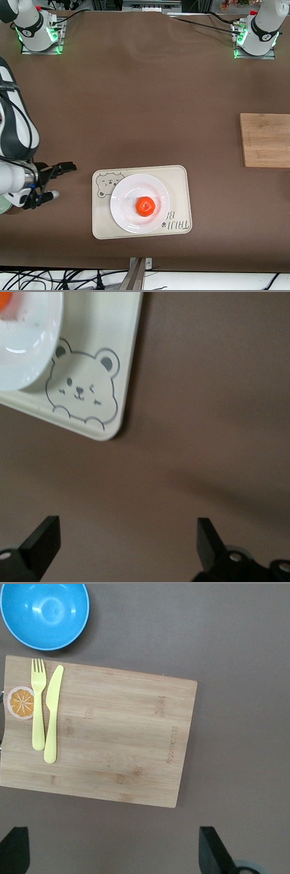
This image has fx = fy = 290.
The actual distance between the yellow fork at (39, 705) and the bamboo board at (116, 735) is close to 14 cm.
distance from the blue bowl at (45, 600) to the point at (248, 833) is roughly 57 cm
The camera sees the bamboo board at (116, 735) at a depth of 51 cm.
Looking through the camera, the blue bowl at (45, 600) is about 46 cm away.
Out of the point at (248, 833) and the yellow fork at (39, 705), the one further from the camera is the point at (248, 833).
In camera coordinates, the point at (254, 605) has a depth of 49 cm.
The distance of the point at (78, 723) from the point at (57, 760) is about 8 cm.
